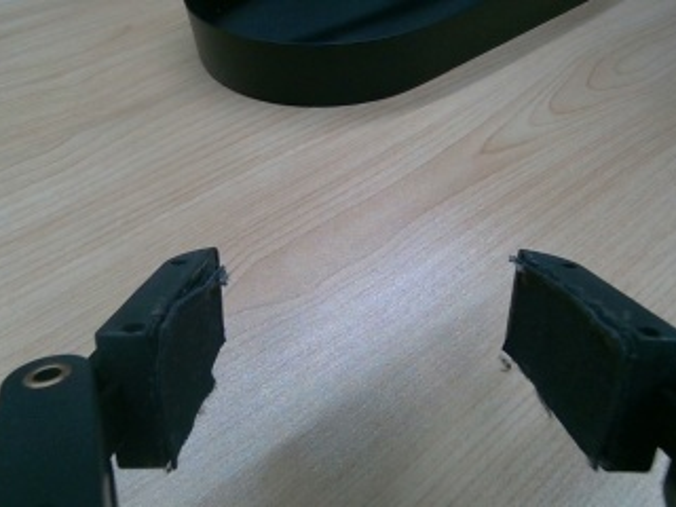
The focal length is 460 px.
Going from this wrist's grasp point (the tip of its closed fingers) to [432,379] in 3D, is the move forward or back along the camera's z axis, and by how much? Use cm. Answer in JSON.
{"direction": "forward", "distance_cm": 2.1}

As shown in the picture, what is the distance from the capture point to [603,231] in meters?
0.168

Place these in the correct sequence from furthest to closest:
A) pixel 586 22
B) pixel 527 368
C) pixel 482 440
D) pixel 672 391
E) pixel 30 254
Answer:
pixel 586 22 → pixel 30 254 → pixel 482 440 → pixel 527 368 → pixel 672 391

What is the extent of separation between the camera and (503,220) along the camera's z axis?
0.565 ft

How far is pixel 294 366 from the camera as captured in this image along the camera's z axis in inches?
5.42

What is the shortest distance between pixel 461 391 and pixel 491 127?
126 millimetres

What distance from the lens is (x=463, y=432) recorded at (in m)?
0.125

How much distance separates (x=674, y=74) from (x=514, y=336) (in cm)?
21.0

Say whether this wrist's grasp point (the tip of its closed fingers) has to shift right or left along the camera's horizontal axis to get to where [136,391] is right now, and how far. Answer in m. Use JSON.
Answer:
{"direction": "left", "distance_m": 0.037}

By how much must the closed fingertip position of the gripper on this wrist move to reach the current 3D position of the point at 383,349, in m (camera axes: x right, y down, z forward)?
(0.008, 0.022, 0.027)

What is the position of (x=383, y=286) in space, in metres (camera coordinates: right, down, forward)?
(0.015, 0.011, 0.155)

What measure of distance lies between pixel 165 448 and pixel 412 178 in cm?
14.3

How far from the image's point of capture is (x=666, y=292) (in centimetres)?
15.1

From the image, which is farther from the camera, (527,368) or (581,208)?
(581,208)

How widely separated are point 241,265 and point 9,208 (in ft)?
0.341

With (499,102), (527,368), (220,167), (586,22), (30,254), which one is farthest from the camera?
(586,22)

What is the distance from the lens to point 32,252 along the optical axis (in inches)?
6.55

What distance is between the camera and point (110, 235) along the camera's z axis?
6.75 inches

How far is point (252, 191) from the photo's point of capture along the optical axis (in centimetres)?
18.6

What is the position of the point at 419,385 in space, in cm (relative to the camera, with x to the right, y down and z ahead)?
(2.3, 3.8, 13.4)

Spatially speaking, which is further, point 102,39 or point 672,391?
point 102,39

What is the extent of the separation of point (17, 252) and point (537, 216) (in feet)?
0.639

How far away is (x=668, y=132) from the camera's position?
0.201 meters

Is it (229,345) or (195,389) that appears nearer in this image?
(195,389)

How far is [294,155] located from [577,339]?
14.6 centimetres

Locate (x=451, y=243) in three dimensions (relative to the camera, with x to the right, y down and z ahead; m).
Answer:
(0.040, -0.003, 0.166)

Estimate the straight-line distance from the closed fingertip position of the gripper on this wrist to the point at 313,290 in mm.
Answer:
44
